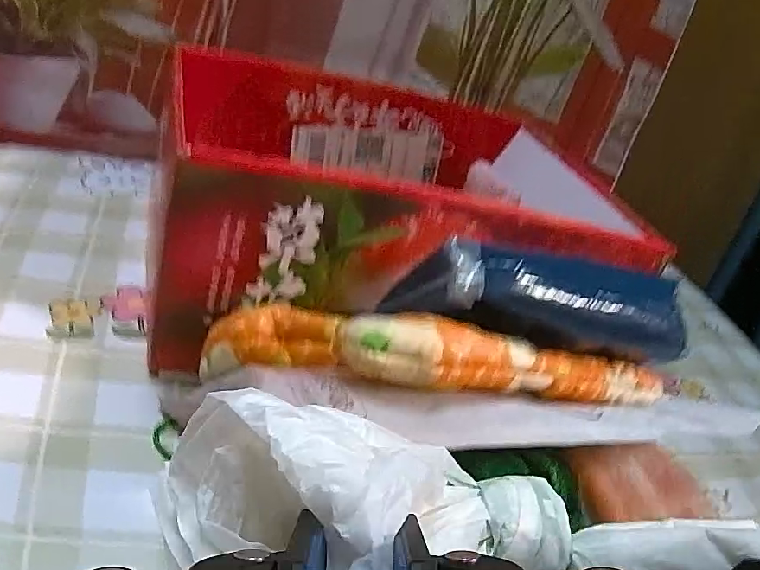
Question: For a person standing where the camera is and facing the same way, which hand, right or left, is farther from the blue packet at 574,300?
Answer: Left

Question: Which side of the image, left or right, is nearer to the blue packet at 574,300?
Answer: Right

